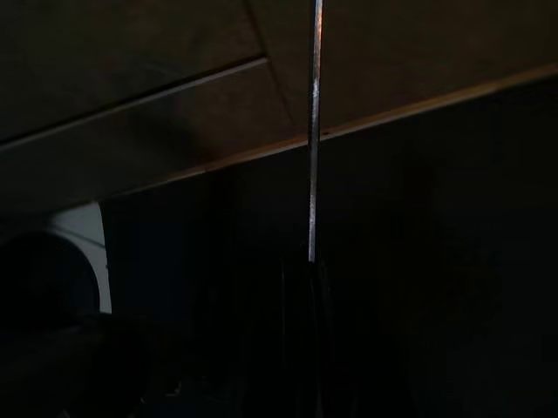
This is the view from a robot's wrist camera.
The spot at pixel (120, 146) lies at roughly 521 mm from the camera.
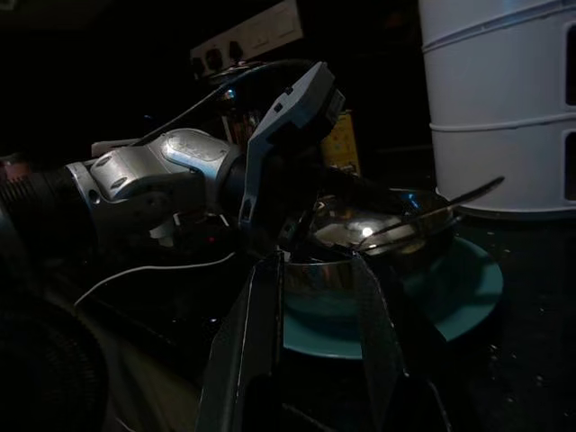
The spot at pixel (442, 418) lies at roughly 60 mm from the camera.
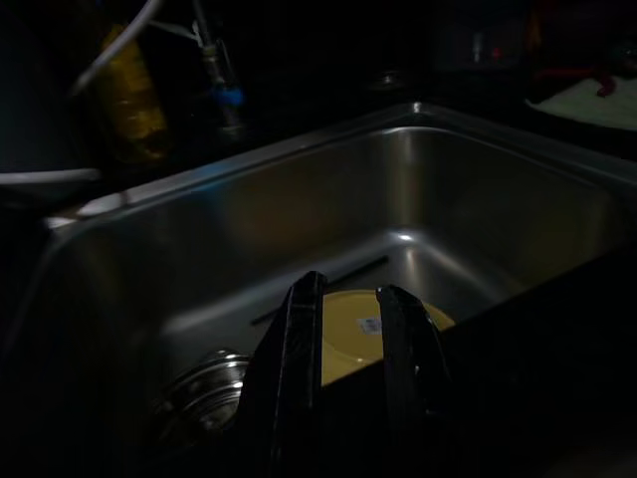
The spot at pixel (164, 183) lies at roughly 475 mm from the camera.
